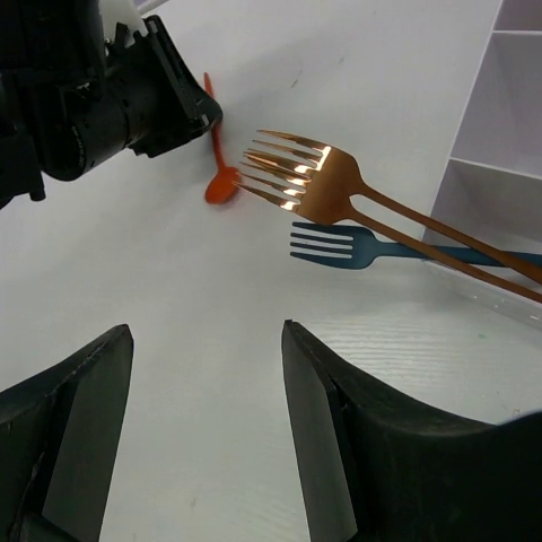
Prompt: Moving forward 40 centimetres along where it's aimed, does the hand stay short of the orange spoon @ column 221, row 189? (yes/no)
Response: no

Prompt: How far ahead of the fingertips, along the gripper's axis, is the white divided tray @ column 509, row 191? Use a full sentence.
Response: Depth-wise, along the approach, the white divided tray @ column 509, row 191 lies in front of the fingers by 8.3 centimetres.

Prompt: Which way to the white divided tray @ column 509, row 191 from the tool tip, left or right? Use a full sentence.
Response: For alignment with the white divided tray @ column 509, row 191, the direction of travel is right.

